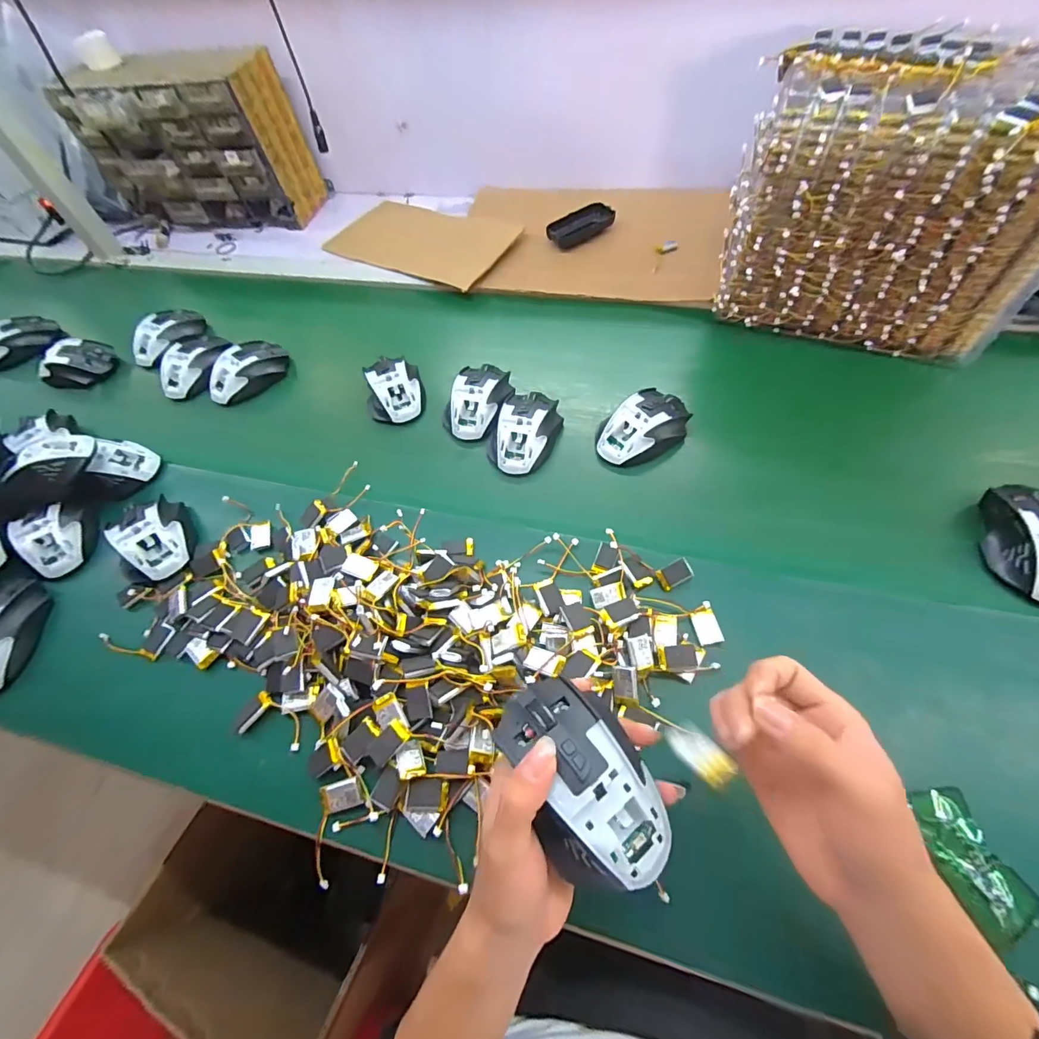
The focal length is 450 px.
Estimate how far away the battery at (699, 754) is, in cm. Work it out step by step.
Opposite edges: (668, 726), (728, 783)
Actual span ~ 4.5 cm
Span in pixels = sqrt((728 - 668)**2 + (783 - 726)**2) = 83 px
Depth = focal length * actual span / span in pixels = 450 * 4.5 / 83 = 24.4 cm
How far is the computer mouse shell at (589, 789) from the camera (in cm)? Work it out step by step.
Opposite edges: (539, 679), (637, 891)
Actual span ~ 13.4 cm
Span in pixels = sqrt((637 - 539)**2 + (891 - 679)**2) = 234 px
Depth = focal length * actual span / span in pixels = 450 * 13.4 / 234 = 25.8 cm
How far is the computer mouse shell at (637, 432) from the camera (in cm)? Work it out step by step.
Opposite edges: (597, 457), (684, 403)
Actual span ~ 11.6 cm
Span in pixels = sqrt((684 - 597)**2 + (457 - 403)**2) = 102 px
Depth = focal length * actual span / span in pixels = 450 * 11.6 / 102 = 51.2 cm
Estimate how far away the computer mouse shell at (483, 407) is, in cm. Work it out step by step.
Opposite edges: (497, 367), (455, 438)
Actual span ~ 10.3 cm
Span in pixels = sqrt((497 - 455)**2 + (438 - 367)**2) = 82 px
Depth = focal length * actual span / span in pixels = 450 * 10.3 / 82 = 56.5 cm
